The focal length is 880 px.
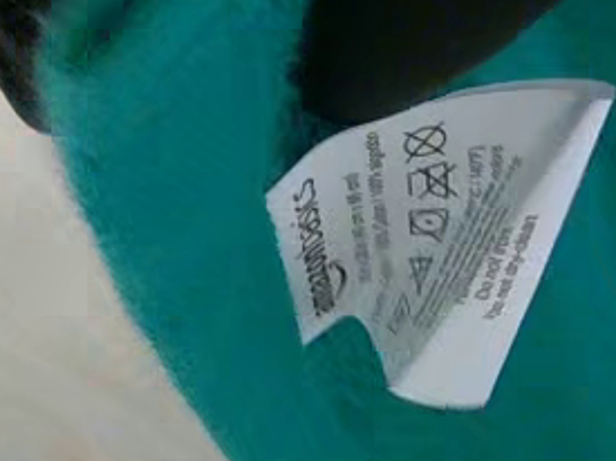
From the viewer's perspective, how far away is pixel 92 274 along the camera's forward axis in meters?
0.564

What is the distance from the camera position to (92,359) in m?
0.548

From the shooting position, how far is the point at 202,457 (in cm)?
53.9

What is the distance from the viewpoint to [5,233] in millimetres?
564

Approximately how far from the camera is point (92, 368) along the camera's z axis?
0.547 metres

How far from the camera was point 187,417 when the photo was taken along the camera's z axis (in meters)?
0.545

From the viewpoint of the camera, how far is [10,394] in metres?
0.538
